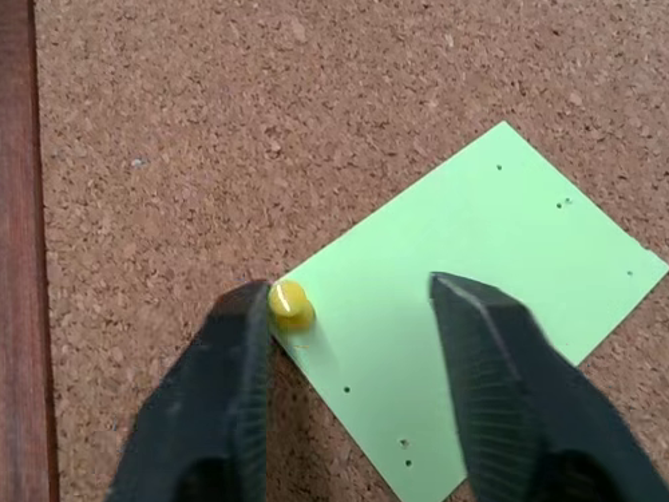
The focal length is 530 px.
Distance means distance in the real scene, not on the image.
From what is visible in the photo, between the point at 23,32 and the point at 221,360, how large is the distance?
0.389 feet

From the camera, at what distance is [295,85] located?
0.440 ft

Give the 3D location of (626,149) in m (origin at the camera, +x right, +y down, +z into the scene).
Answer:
(0.071, -0.025, 0.131)

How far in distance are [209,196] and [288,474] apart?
6.1 centimetres

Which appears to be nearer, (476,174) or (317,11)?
(476,174)

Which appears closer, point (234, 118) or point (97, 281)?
point (97, 281)

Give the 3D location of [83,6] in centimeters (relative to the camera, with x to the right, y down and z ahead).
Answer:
(-7.1, -6.9, 14.2)

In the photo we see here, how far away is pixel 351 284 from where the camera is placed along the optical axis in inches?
4.40

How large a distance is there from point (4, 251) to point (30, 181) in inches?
0.70

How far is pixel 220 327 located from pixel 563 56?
0.12 m

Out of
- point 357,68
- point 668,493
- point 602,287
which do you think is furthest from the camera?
point 357,68

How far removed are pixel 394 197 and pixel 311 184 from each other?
0.063ft

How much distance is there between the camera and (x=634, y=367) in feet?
0.36

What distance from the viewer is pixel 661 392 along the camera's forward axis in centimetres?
10.7

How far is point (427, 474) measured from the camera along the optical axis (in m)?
0.10

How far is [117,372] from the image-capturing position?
0.330 ft

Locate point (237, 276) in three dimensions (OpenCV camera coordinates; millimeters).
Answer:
(-21, 5, 111)

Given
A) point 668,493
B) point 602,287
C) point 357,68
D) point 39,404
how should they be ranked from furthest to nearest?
point 357,68, point 602,287, point 39,404, point 668,493

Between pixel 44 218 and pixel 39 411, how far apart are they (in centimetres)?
4.3

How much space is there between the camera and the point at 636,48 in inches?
5.73

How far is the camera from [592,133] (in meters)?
0.13

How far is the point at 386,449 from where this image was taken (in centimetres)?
9.8

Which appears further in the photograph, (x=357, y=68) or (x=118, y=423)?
(x=357, y=68)
